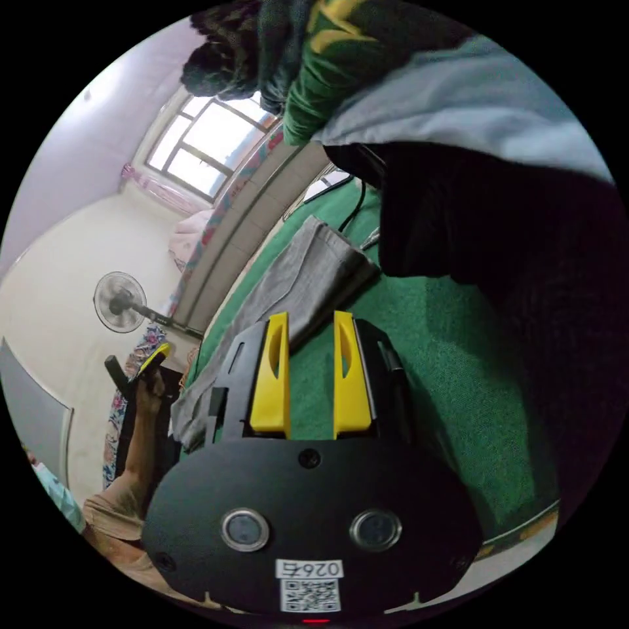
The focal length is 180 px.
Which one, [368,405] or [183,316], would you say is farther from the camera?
[183,316]

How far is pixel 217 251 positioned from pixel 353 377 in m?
1.538

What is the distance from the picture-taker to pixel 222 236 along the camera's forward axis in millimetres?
1205

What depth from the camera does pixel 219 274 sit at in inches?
55.31

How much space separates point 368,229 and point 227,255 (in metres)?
1.388

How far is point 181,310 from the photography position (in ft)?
5.006

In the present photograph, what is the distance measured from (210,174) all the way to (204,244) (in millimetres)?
2318

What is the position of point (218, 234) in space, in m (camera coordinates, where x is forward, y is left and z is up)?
(1.187, 0.741, 0.625)

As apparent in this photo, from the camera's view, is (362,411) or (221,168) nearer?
(362,411)

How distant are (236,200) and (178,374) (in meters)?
1.531

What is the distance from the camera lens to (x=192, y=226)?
1969 millimetres

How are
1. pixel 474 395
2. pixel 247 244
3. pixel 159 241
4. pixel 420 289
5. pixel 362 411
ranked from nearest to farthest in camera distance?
pixel 362 411 < pixel 474 395 < pixel 420 289 < pixel 247 244 < pixel 159 241

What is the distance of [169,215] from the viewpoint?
217.6 cm

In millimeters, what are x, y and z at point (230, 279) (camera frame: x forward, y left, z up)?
(1465, 748, 329)

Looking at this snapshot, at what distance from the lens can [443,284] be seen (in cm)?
13.8

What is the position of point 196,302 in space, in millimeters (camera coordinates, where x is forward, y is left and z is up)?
(1523, 1136, 145)

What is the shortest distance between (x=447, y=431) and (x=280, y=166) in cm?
143.0

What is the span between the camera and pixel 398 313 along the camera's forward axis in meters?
0.160

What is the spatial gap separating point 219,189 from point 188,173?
0.683m

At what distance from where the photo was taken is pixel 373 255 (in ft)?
0.677

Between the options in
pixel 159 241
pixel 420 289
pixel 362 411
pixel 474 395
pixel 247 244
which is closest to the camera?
pixel 362 411

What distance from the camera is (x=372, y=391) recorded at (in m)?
0.071

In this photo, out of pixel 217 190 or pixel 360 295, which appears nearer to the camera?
pixel 360 295
